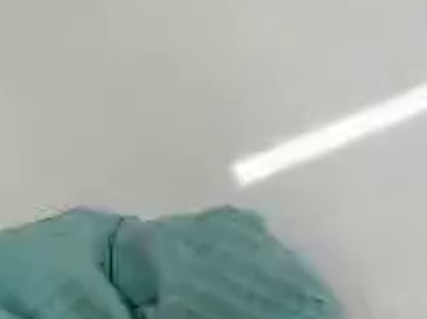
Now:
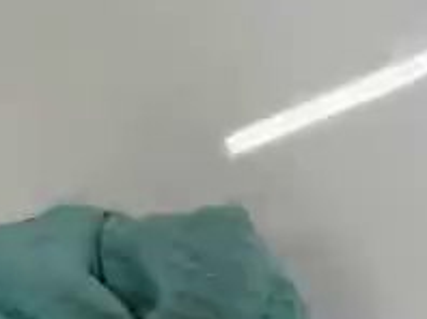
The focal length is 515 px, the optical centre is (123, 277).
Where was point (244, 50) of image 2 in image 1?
[293, 204]
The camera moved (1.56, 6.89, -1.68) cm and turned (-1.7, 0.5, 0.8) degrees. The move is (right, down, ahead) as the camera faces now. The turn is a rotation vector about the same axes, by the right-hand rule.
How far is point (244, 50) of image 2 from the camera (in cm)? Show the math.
Same point in image 1: (293, 204)
Lens distortion: small
Without the rotation = (293, 204) rotated by (1.7, -0.5, -0.8) degrees = (288, 186)
Parallax in y = 186 − 50 = 136 px
Pixels from centre = 186 − 277 = -91 px
Depth = (focal length × move down − pixels from centre × move ahead) ÷ parallax = (515 × 6.89 − (-91) × (-1.68)) ÷ 136 = (3548.35 − 152.88) ÷ 136 = 3395.47 ÷ 136 = 25.0 cm
